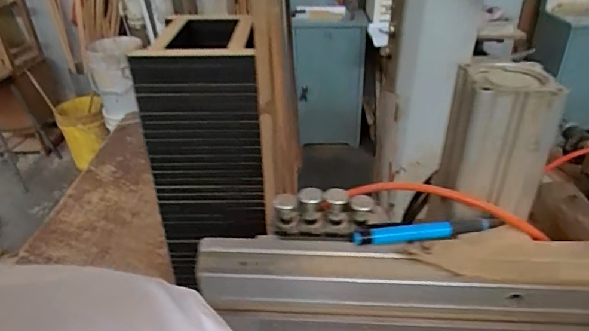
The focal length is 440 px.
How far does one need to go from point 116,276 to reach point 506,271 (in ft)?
0.917

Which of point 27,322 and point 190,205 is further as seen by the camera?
point 190,205

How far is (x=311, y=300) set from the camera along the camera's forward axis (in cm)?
36.2

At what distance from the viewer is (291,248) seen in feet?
1.186

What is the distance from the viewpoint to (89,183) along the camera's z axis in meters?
1.595

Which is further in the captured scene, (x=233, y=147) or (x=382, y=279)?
(x=233, y=147)

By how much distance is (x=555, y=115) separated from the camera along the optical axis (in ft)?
1.040

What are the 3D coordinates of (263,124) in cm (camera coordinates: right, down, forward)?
(-5.0, -6.5, 70.1)

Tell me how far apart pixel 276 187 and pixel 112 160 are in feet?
4.096

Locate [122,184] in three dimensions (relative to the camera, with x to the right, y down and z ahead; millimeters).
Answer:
(-616, 70, 1590)

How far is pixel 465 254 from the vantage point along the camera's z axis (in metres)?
0.355

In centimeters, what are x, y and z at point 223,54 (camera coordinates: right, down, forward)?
(-10.2, -15.9, 63.6)

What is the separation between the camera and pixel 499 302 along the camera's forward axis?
0.349m

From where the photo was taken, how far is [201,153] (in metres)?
0.742

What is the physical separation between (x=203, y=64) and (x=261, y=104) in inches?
4.06

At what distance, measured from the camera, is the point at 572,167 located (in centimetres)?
102.8

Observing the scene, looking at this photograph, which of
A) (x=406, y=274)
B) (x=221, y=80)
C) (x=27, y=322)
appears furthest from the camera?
(x=221, y=80)

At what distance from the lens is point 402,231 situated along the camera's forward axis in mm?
360

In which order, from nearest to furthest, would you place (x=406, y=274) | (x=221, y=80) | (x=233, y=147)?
(x=406, y=274) < (x=221, y=80) < (x=233, y=147)

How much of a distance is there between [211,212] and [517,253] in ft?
1.809

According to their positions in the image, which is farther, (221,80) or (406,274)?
(221,80)

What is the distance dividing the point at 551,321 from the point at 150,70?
593mm

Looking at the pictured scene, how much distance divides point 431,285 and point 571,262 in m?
0.109
